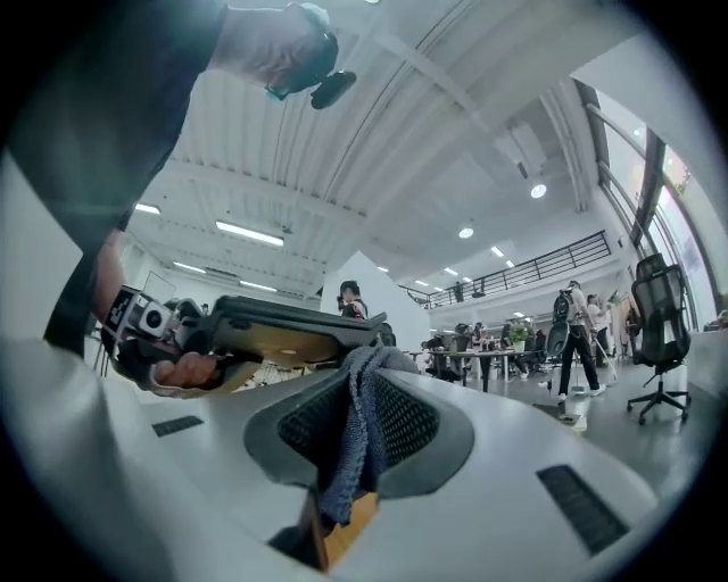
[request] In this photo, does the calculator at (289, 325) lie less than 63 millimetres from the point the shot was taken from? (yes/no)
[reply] No
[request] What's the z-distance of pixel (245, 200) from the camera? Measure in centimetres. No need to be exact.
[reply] Its depth is about 223 centimetres.
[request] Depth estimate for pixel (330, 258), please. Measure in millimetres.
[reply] I'd say 3880 millimetres.
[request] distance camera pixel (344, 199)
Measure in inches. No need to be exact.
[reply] Approximately 89 inches.
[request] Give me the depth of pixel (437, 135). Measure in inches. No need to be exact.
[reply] The camera is 49 inches from pixel (437, 135).
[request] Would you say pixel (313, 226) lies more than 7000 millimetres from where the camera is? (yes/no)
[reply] No
